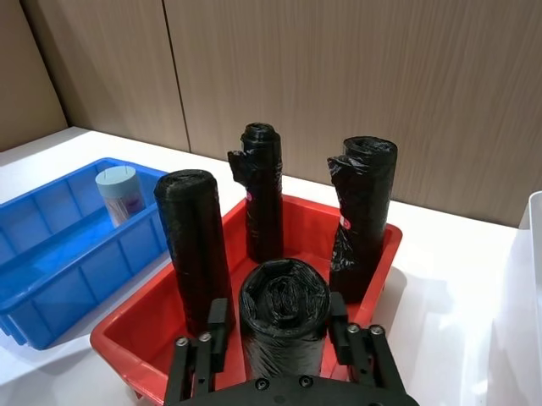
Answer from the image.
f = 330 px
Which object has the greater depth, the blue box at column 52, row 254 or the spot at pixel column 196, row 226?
the blue box at column 52, row 254

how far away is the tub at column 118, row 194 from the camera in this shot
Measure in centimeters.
41.1cm

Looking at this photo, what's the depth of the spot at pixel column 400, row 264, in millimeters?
392mm

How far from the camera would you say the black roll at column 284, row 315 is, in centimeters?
14.3cm

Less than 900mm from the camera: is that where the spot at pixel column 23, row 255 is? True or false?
true

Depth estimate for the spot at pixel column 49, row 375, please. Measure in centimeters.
29.2cm

